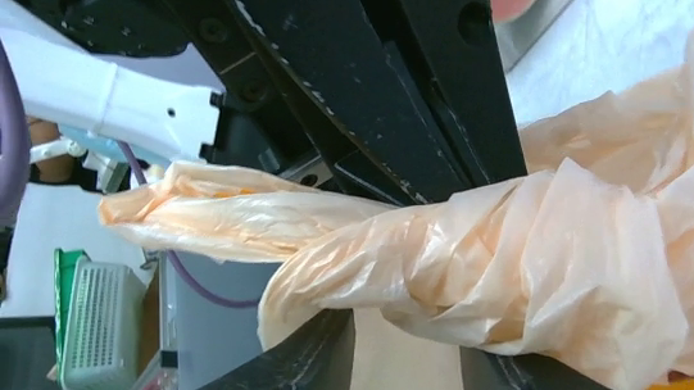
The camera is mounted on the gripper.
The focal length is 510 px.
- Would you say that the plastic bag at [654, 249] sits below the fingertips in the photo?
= no
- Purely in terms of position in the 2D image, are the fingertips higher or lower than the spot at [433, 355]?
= higher
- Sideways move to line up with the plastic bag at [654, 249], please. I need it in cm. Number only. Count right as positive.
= 5.1
